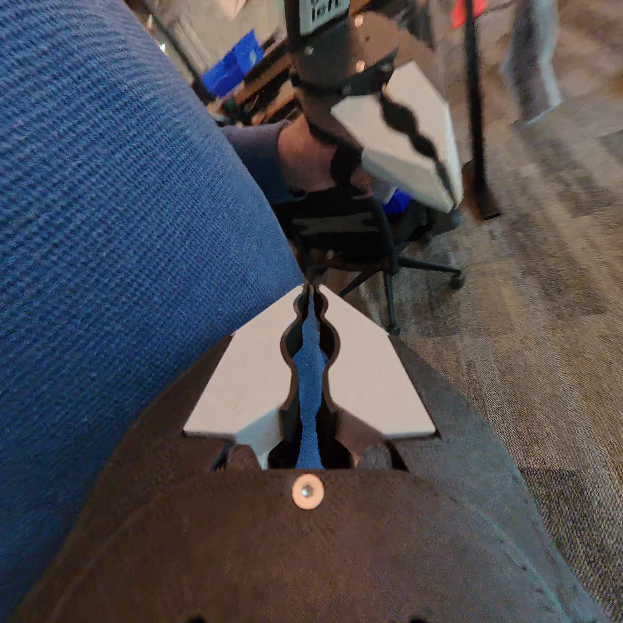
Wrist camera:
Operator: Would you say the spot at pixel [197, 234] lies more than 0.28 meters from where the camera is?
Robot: no
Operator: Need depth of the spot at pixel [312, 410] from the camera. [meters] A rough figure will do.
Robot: 0.22 meters.
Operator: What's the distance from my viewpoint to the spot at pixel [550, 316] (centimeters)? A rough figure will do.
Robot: 101 centimeters, roughly.
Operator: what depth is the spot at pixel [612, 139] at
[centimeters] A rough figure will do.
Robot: 128 centimeters or so.
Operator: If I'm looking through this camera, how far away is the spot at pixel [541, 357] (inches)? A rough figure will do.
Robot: Roughly 37 inches.
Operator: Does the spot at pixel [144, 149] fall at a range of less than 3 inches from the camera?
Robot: no
